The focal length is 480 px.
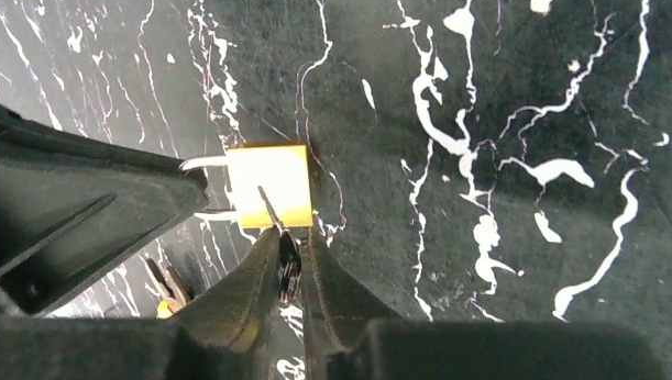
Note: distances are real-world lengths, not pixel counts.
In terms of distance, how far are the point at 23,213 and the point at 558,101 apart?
7.07 inches

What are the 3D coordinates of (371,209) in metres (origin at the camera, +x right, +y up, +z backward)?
(0.013, -0.007, -0.189)

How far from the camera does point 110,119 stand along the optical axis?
0.271 meters

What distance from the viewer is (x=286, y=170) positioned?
18.9cm

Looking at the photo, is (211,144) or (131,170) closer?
(131,170)

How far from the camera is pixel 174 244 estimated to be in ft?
1.017

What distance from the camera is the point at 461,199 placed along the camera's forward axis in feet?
0.532

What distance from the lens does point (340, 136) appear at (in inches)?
6.97

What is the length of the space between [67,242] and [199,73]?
8.8 cm

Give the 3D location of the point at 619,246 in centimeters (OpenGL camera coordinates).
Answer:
(7.9, -1.6, -14.0)

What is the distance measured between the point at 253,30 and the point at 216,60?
2.9 cm

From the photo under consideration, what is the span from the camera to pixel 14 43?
0.960 ft

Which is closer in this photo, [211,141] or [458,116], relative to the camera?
[458,116]

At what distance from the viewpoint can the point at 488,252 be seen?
6.58 inches

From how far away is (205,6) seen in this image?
17.9 cm

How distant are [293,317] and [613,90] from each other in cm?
20.0

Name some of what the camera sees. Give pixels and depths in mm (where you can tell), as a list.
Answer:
- key (286, 266)
- padlock (271, 186): 193 mm

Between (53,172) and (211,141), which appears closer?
(53,172)
